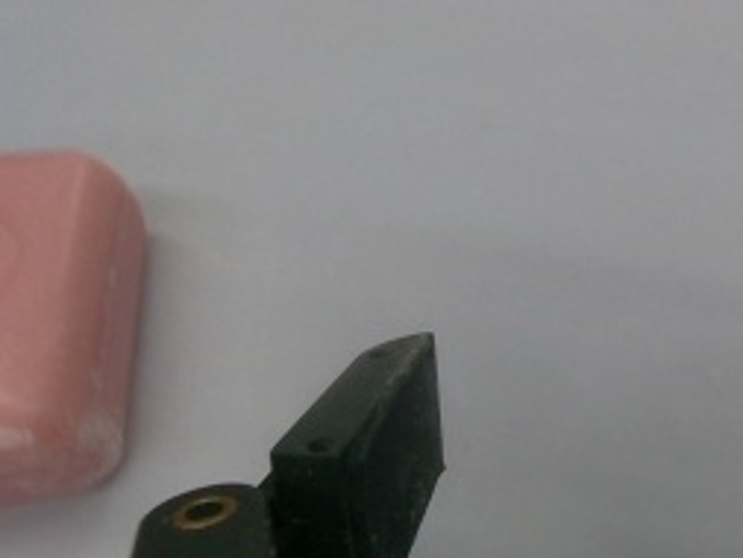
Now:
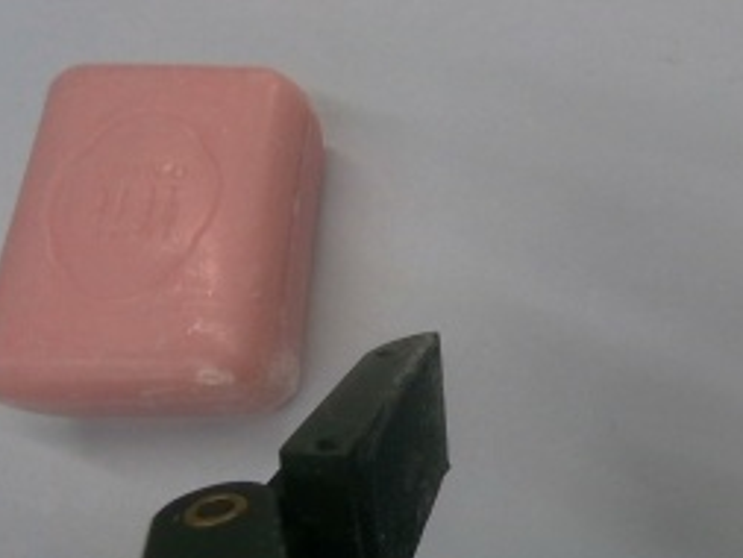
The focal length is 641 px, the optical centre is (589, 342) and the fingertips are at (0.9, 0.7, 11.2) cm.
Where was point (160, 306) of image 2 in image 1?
out of view
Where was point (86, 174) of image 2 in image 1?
out of view
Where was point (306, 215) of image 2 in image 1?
[126, 288]
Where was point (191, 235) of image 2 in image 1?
out of view
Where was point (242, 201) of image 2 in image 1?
[45, 266]
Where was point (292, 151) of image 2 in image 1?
[105, 223]
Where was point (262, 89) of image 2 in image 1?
[71, 169]
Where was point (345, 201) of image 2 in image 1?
[172, 277]
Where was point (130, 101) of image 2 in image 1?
out of view
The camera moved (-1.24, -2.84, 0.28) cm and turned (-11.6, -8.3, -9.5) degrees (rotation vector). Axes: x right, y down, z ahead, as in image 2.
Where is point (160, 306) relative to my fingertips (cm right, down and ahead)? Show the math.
Match in image 1: out of view, so can't triangulate
Depth: about 11.9 cm
Right of the camera = (x - centre x) * depth / focal length = (160 - 589) * 11.9 / 641 = -8.0 cm
Down from the camera = (y - centre y) * depth / focal length = (306 - 342) * 11.9 / 641 = -0.7 cm
From the fingertips = (right, down, depth) - fingertips = (-8.0, -0.7, 11.9) - (0.9, 0.7, 11.2) = (-8.9, -1.4, 0.7) cm
Is that point where the fingertips would close? no
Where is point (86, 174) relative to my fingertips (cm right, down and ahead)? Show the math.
Match in image 1: out of view, so can't triangulate
Depth: about 12.8 cm
Right of the camera: about -10.2 cm
Down from the camera: about -3.4 cm
From the fingertips = (right, down, depth) - fingertips = (-10.2, -3.4, 12.8) - (0.9, 0.7, 11.2) = (-11.1, -4.1, 1.6) cm
Is that point where the fingertips would close? no
